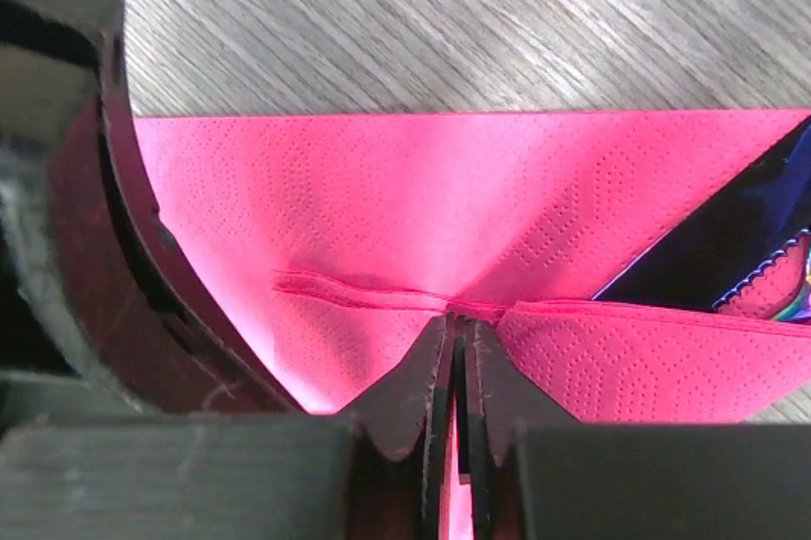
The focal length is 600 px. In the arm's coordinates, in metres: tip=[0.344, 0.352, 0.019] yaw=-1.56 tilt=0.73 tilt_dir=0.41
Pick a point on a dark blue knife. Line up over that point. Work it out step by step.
Dark blue knife: at (781, 195)
Spot straight below the gripper: (461, 333)
Offset right in the picture ≈ 0.068 m
Offset up in the picture ≈ 0.037 m
Picture right, in the arm's axes = (cos(yaw), sin(yaw)) = (cos(-1.56), sin(-1.56)) = (0.011, -1.000)
Picture up, in the arm's axes = (-sin(yaw), cos(yaw)) = (1.000, 0.011)
Move = offset right × picture right + offset up × picture up = 0.068 × (0.011, -1.000) + 0.037 × (1.000, 0.011) = (0.038, -0.068) m
Goal = tip + move = (0.344, 0.352) + (0.038, -0.068) = (0.382, 0.284) m
Distance to move = √(0.038² + (-0.068)²) = 0.078 m
Lined up before moving (within 0.02 m)? 0.078 ≥ 0.02, so no
